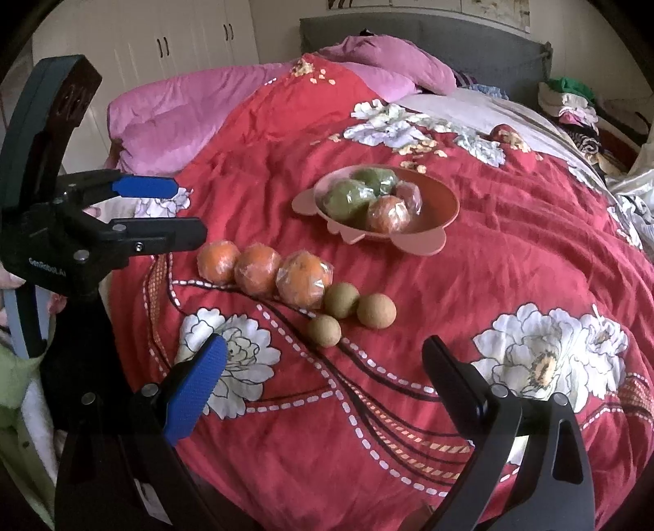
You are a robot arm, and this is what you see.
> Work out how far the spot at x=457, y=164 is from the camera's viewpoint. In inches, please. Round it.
approximately 11 inches
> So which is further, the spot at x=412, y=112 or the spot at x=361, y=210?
the spot at x=412, y=112
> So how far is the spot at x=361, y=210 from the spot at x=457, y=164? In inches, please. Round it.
approximately 7 inches
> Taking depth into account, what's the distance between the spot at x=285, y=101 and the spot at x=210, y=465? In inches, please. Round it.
approximately 22 inches
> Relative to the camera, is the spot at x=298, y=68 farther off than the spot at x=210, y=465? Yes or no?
yes
